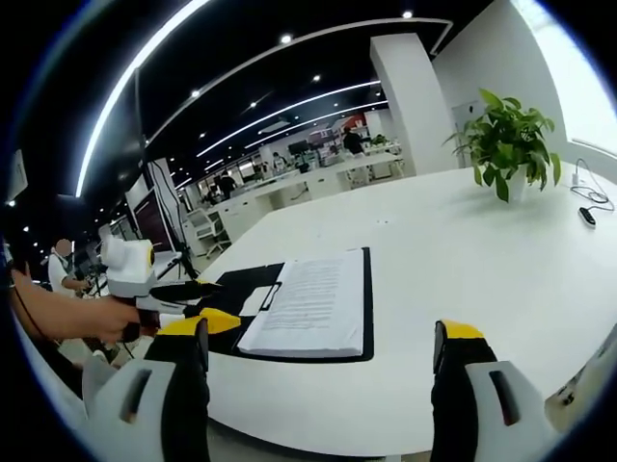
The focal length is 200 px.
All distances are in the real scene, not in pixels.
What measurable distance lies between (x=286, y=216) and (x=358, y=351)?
2.996 feet

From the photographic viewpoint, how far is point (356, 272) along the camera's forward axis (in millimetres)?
422

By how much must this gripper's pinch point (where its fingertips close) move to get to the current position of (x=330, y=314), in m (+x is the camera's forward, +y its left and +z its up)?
(0.204, -0.019, -0.073)

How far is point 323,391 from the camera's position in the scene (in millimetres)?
208

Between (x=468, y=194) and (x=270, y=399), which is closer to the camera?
(x=270, y=399)

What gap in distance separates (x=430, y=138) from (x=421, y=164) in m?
0.408

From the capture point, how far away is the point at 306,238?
2.329ft

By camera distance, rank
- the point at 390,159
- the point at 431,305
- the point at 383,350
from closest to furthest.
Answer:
the point at 383,350 < the point at 431,305 < the point at 390,159

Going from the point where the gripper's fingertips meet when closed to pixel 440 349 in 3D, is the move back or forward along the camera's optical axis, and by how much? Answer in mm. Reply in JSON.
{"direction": "back", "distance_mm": 52}

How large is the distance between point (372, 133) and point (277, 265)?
667.5 cm

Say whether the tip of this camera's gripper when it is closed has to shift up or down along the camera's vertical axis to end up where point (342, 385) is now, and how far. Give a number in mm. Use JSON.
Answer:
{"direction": "down", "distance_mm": 132}

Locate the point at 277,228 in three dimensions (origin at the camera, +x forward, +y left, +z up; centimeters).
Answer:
(93.1, 18.3, 3.1)

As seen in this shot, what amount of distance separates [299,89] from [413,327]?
523.9 cm

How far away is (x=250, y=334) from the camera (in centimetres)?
33.3

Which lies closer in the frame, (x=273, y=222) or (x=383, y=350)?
(x=383, y=350)

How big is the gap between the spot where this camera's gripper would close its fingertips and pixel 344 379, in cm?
16.1

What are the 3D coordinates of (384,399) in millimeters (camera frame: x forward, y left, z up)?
(171, -79, -194)

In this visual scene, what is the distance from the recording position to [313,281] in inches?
17.21

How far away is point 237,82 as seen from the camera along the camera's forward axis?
2.800 meters

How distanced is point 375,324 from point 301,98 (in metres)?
5.491

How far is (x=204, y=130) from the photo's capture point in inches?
155.67

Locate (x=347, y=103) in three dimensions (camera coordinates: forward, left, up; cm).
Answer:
(544.9, -98.1, 420.3)

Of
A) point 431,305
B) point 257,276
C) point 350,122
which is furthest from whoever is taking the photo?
point 350,122

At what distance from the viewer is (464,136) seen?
0.543 metres

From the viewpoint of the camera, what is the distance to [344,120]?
19.205 ft

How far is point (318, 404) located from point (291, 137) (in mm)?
6780

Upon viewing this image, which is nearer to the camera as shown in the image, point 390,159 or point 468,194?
point 468,194
